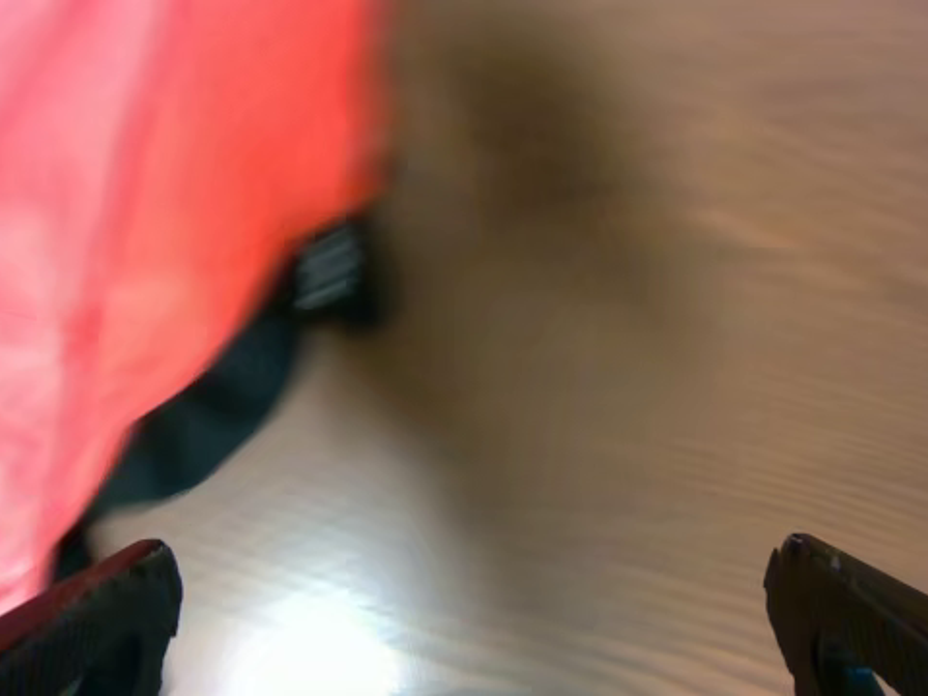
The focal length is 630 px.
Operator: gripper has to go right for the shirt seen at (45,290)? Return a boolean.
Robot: False
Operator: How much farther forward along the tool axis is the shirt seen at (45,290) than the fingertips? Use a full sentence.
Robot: Along the gripper's pointing direction, the shirt seen at (45,290) lies ahead of the fingertips by 124 mm.
